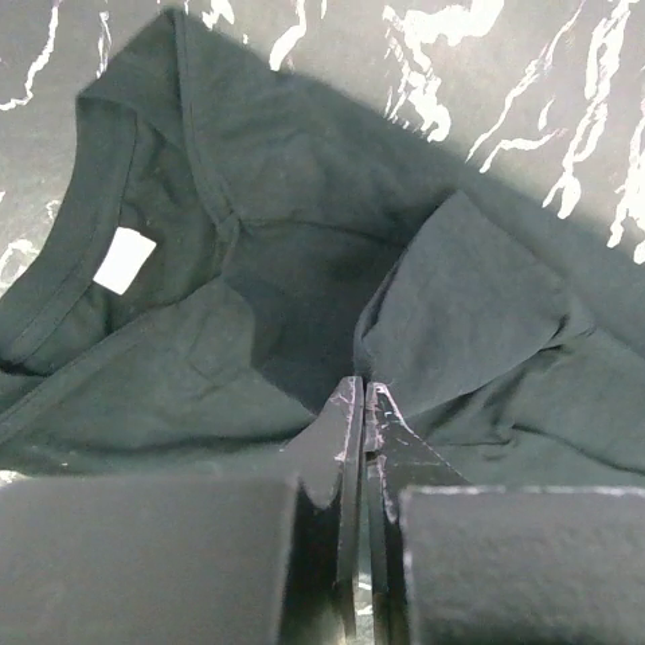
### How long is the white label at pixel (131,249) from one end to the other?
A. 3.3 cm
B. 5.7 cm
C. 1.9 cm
A.

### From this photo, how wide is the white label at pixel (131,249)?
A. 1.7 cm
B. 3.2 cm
A.

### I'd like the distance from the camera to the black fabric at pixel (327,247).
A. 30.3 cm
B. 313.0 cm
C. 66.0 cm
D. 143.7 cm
A.

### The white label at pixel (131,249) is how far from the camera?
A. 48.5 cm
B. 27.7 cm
B.

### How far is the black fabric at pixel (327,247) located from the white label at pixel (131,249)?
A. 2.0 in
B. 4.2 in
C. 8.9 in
B.

